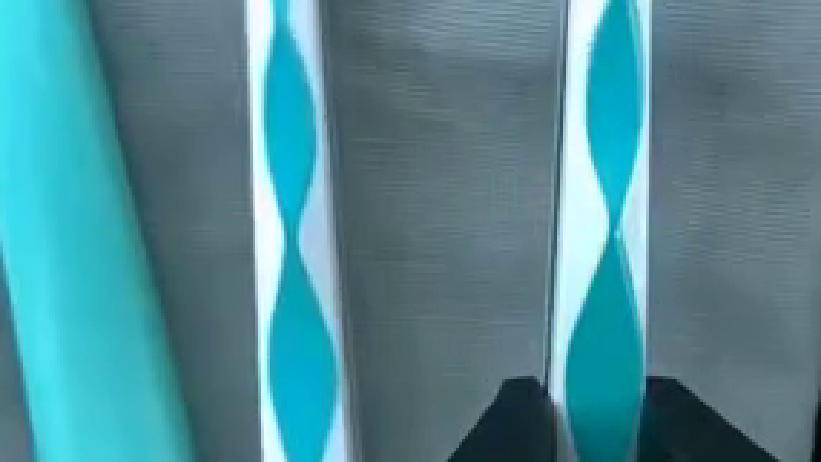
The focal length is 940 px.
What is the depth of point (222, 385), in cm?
11.9
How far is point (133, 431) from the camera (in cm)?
11.2
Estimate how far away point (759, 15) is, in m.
0.098
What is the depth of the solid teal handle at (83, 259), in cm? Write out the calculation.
True span ≈ 1.6 cm
Endpoints: (3, 275), (144, 248)
Apparent span = √((144 - 3)² + (275 - 248)²) = 144 px
Depth = focal length · true span / apparent span = 940 · 1.6 / 144 = 10.4 cm
